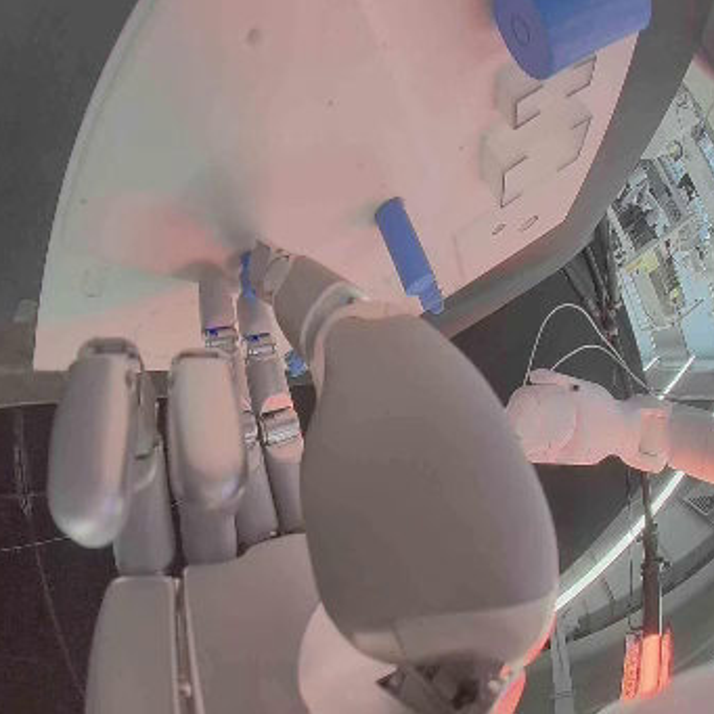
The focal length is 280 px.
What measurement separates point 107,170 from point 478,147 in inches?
7.19

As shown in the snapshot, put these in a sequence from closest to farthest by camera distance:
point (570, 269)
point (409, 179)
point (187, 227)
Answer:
point (187, 227), point (409, 179), point (570, 269)

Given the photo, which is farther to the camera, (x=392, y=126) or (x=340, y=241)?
(x=340, y=241)

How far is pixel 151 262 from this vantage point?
0.111 meters

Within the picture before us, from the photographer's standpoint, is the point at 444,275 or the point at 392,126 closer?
the point at 392,126

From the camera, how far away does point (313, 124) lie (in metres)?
0.096

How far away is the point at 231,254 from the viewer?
136 mm

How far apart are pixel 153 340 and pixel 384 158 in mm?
178

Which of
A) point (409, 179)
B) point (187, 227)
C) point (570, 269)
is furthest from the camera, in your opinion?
point (570, 269)

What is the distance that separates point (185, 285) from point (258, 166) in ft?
0.256

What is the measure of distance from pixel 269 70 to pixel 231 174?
3.8 centimetres

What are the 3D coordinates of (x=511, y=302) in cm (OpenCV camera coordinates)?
(42.6, -11.9, 71.5)

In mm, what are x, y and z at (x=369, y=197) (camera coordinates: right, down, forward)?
(8, -70, 148)

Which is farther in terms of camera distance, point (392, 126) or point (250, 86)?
point (392, 126)

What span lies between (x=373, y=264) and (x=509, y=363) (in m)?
0.640

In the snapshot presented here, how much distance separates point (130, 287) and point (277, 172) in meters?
0.095

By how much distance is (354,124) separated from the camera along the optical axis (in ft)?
0.341

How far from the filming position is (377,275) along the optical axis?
0.770ft

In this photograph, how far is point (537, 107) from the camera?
0.110 meters

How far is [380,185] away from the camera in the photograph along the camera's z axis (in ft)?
0.467

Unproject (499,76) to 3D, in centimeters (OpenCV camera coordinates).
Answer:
(7.1, -10.7, 10.2)

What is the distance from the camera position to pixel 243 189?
10.6 centimetres

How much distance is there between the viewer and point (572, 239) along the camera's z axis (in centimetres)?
44.4
